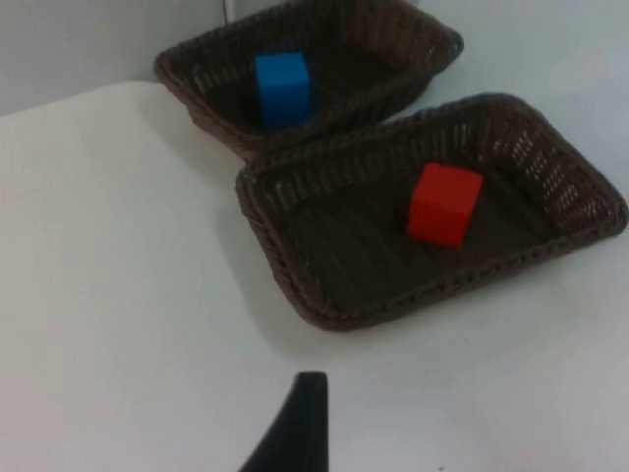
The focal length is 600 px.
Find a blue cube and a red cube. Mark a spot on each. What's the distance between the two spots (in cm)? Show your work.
Blue cube: pixel (282, 73), depth ≈ 60.0 cm
Red cube: pixel (446, 192), depth ≈ 50.5 cm
Gap across the image ≈ 19.1 cm
Depth gap = 60.0 - 50.5 = 9.5 cm
Distance = √(gap across the image² + depth gap²) = √(19.1² + 9.5²) = 21.3 cm
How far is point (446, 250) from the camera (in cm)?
52.8
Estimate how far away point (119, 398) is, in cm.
45.3
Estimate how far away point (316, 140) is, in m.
0.560
